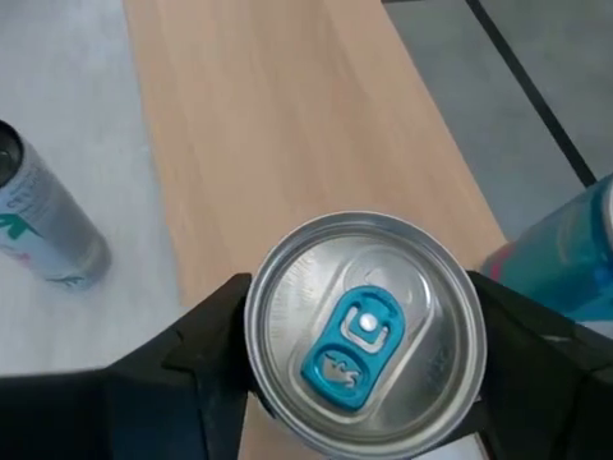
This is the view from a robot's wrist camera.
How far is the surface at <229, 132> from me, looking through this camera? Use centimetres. approx. 26.4 centimetres
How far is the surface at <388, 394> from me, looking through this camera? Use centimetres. approx. 7.9 centimetres
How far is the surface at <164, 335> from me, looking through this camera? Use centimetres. approx. 7.4 centimetres
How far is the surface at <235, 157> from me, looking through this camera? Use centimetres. approx. 25.6 centimetres
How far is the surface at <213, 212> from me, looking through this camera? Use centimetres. approx. 23.7 centimetres
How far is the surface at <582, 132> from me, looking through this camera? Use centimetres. approx. 153.1 centimetres
